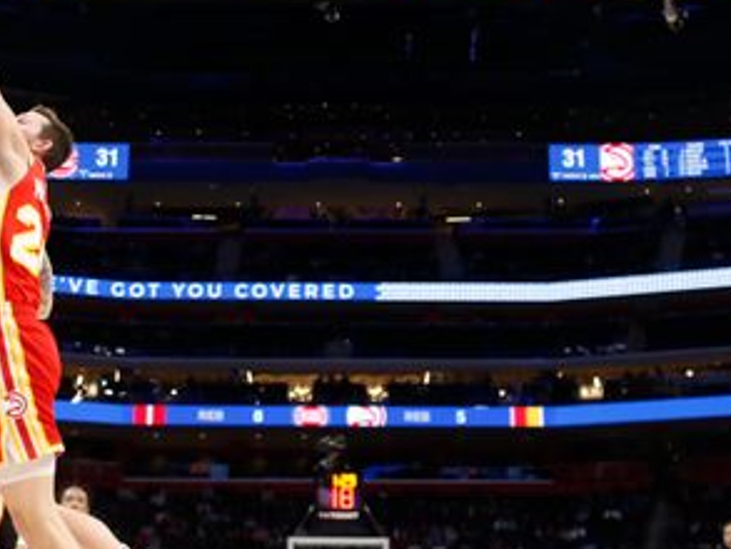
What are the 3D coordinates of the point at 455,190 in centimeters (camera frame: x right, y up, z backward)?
(185, 174, -3112)

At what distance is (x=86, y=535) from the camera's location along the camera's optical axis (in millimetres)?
5922

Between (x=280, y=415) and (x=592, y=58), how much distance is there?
32.6ft

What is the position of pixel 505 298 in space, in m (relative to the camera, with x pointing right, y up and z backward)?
(2.81, -0.46, -30.50)

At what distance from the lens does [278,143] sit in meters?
29.7

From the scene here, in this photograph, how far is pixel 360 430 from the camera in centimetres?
3043

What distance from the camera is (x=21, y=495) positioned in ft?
14.8

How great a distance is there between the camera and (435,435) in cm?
3102

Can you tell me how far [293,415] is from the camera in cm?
2934

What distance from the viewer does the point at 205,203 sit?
103 ft

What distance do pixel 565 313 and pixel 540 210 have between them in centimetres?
231

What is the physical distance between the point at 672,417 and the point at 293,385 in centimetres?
773

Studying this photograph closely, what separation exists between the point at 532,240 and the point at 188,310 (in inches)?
310

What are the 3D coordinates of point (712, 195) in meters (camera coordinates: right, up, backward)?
(7.08, 1.62, -30.95)

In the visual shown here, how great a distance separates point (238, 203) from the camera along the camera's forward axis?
31.6m

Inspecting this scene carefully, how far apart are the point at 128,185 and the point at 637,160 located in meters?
10.2

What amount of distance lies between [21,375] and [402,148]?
85.0 ft

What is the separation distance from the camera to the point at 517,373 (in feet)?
105
